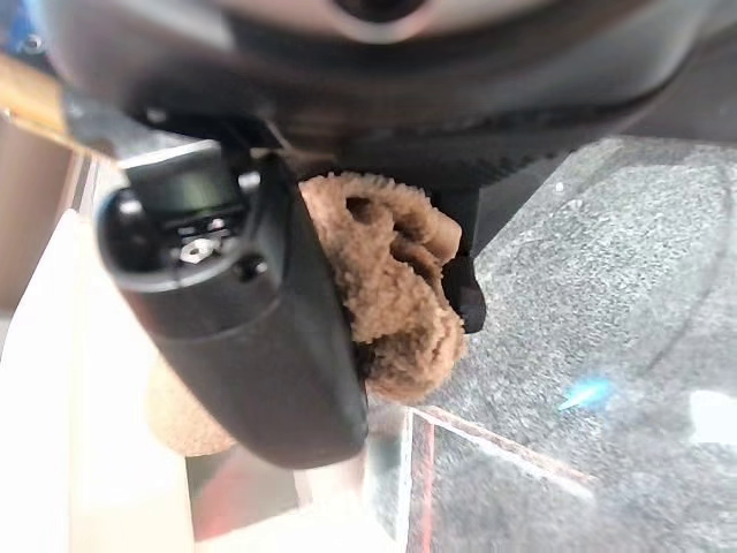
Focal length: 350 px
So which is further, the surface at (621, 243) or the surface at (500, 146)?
The surface at (621, 243)
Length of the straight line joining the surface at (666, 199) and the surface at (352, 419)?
45.3 centimetres
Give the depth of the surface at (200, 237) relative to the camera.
6.0 centimetres
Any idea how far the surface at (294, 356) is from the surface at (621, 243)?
44.0 centimetres
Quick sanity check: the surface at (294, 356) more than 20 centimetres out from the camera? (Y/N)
N
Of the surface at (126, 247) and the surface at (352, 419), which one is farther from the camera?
The surface at (352, 419)
